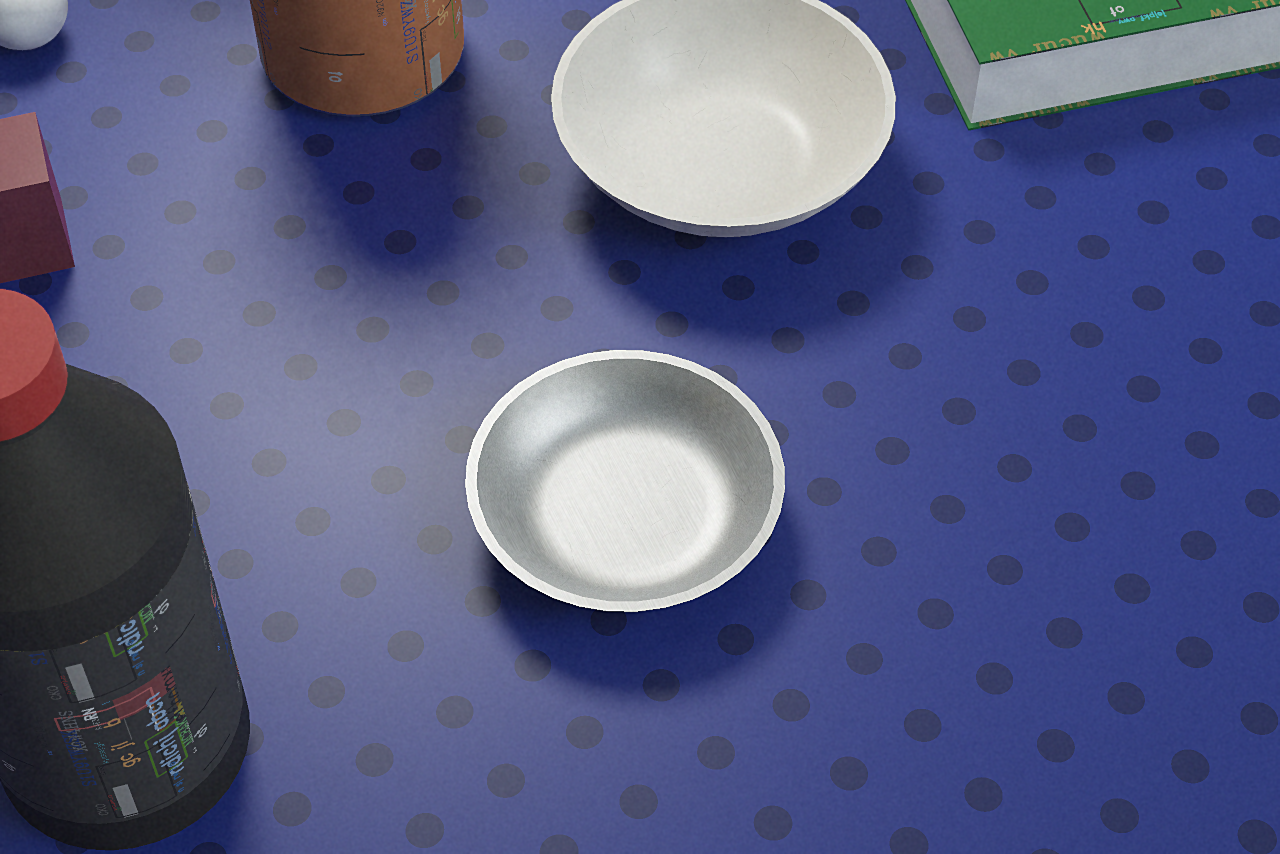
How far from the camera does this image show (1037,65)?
0.712 m

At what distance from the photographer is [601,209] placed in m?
0.705

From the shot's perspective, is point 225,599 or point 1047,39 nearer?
point 225,599

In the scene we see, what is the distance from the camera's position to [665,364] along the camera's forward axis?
2.124 feet

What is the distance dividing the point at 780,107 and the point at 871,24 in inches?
2.08

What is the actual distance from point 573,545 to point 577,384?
0.049 m

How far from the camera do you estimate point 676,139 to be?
71.7 centimetres

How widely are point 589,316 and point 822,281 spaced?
7.1cm

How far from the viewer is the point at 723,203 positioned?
2.300 feet

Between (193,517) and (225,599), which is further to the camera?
(225,599)

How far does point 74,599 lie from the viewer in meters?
0.487

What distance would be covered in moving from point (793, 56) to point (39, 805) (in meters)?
0.329

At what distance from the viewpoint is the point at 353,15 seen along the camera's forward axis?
68.8cm

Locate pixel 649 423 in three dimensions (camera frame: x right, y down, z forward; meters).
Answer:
(0.003, -0.001, 0.650)

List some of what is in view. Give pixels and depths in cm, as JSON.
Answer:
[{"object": "bowl", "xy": [625, 480], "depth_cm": 64.0}]

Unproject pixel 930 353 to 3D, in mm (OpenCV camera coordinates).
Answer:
(85, -22, 672)

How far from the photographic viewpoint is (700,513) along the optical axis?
2.078ft

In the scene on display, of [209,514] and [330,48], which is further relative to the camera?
[330,48]
